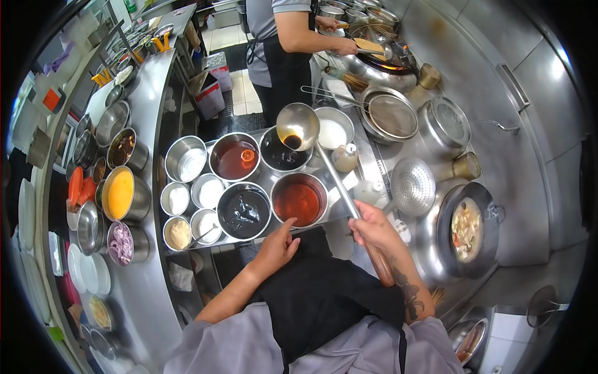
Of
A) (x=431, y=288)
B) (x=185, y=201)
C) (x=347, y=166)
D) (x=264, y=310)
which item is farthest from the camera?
(x=431, y=288)

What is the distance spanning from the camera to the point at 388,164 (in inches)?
32.79

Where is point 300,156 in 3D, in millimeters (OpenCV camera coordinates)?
(4, -99, 716)

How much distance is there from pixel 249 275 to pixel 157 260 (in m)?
0.412

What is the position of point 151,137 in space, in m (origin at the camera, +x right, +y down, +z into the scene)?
(-0.625, -0.190, 0.620)

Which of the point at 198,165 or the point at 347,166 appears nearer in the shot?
the point at 347,166

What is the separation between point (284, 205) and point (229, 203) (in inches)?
7.50

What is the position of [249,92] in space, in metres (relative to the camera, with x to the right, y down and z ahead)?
(-0.491, -0.874, 1.671)

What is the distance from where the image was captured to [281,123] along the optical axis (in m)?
0.564

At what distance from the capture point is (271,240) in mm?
428

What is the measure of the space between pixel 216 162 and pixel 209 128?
1.181m

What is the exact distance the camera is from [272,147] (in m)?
0.712

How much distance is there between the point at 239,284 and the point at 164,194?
455mm

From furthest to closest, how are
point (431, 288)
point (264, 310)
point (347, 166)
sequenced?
1. point (431, 288)
2. point (347, 166)
3. point (264, 310)

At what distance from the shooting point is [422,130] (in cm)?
86.8

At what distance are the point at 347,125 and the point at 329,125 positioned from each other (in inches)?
2.80

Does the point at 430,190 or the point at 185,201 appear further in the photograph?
the point at 430,190

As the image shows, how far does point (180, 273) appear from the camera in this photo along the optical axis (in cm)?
76.3

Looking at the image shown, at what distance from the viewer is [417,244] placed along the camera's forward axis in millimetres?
738

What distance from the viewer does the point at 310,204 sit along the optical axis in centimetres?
68.8

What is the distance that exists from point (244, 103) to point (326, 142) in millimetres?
1287

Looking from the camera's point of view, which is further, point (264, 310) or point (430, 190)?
point (430, 190)

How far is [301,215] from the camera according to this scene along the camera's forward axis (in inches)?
26.53
